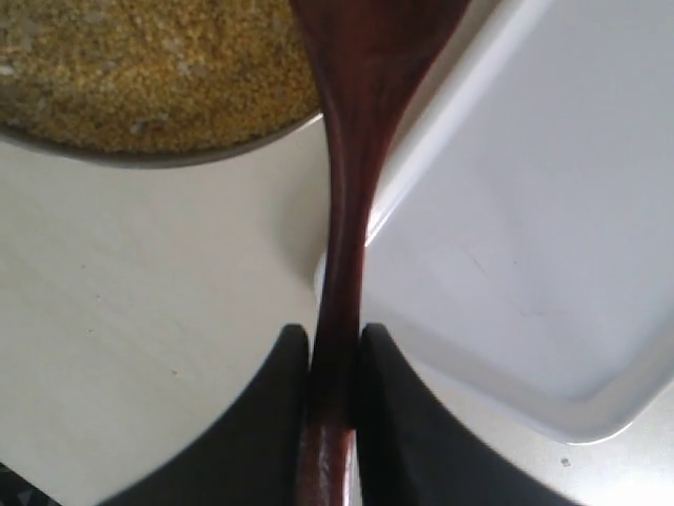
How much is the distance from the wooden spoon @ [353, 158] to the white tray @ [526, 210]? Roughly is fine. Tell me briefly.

~15 centimeters

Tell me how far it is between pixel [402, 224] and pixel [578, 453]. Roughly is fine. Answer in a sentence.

That's roughly 18 centimeters.

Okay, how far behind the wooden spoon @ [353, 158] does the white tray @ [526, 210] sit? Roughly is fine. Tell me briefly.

Roughly 12 centimeters farther from the camera.

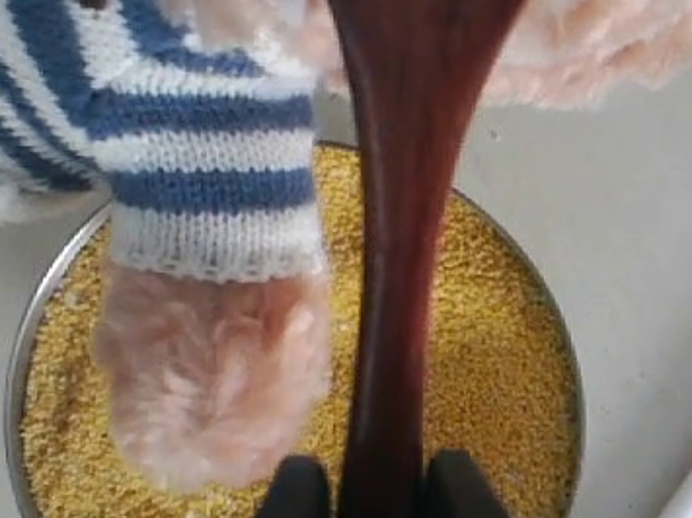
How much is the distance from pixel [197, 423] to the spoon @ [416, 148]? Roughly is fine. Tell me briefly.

~9 centimeters

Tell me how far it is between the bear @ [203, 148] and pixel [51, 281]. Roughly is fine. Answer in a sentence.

That's roughly 10 centimeters.

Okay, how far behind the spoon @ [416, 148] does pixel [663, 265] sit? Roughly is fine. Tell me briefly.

Roughly 20 centimeters farther from the camera.

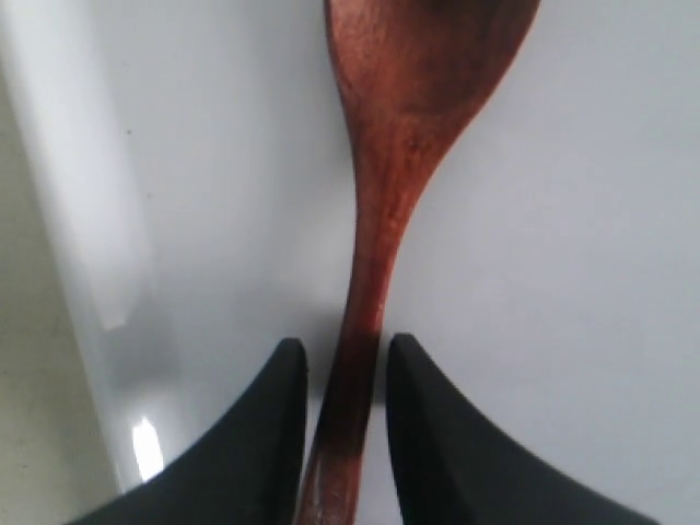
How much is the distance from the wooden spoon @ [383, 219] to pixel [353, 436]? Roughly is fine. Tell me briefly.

~5 centimeters

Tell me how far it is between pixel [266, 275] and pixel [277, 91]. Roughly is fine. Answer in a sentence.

That's roughly 4 centimeters.

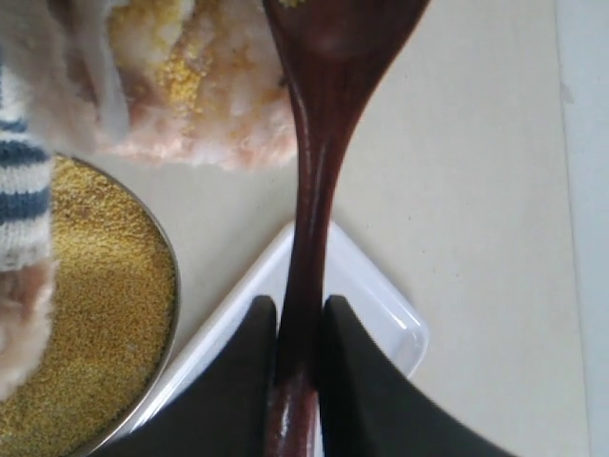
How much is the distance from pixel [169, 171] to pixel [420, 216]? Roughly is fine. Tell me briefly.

~21 centimeters

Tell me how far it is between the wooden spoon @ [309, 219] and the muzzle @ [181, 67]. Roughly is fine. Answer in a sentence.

That's roughly 5 centimeters.

